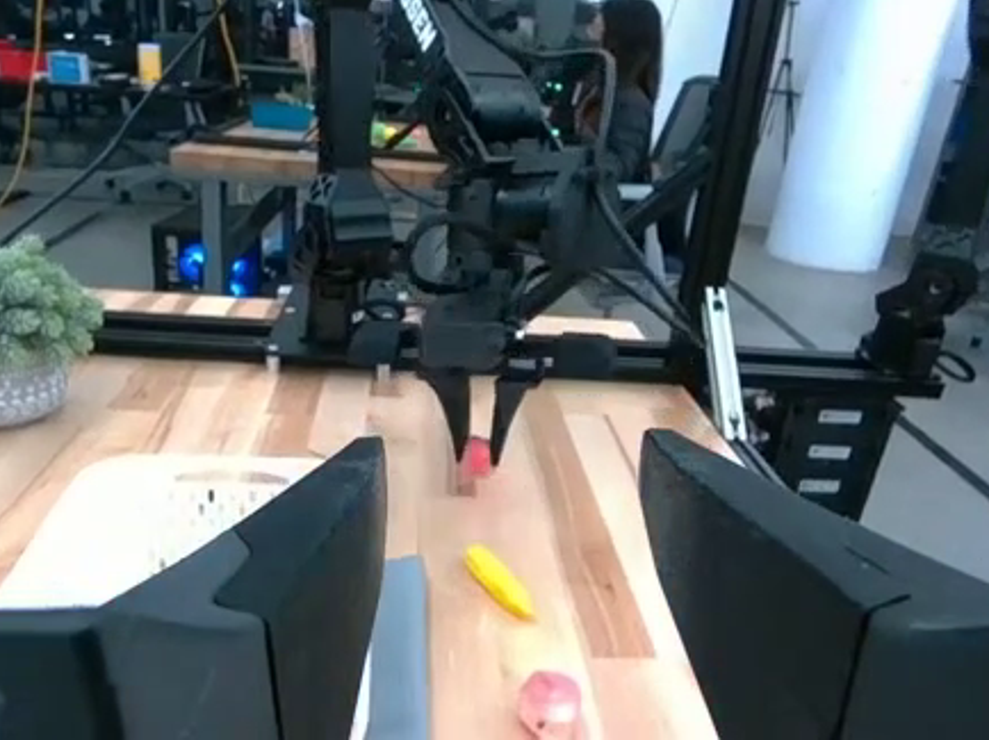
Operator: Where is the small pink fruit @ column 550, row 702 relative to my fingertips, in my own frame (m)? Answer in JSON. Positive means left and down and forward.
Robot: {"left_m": -0.040, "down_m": 0.227, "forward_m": 0.173}
